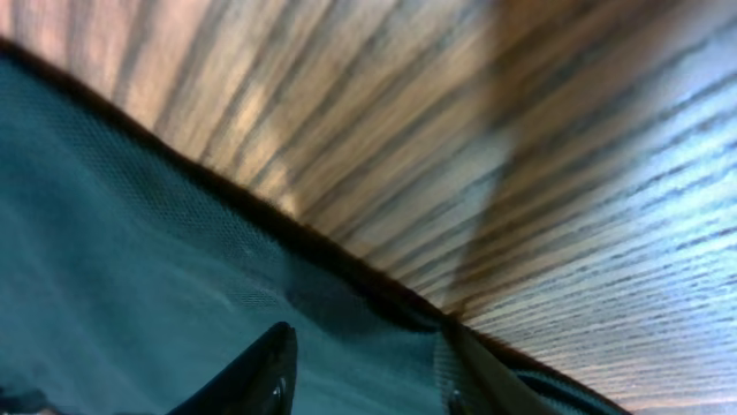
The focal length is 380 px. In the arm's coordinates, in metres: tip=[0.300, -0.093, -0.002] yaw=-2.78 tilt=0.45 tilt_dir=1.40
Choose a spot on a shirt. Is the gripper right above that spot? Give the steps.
Shirt: pixel (173, 254)
Spot straight below the gripper: (368, 326)
Offset right in the image ~ -0.056 m
Offset up in the image ~ 0.010 m
Image right, in the arm's axes = (cos(yaw), sin(yaw)) = (cos(-2.78), sin(-2.78)) = (-0.935, -0.354)
Image up, in the arm's axes = (-sin(yaw), cos(yaw)) = (0.354, -0.935)
Move = offset right * image right + offset up * image up = -0.056 * (-0.935, -0.354) + 0.010 * (0.354, -0.935) = (0.056, 0.010) m
New position = tip + move = (0.300, -0.093) + (0.056, 0.010) = (0.356, -0.083) m
Distance to move = sqrt(0.056**2 + 0.010**2) = 0.057 m
Lined up (within 0.02 m)? 0.057 >= 0.02, so no
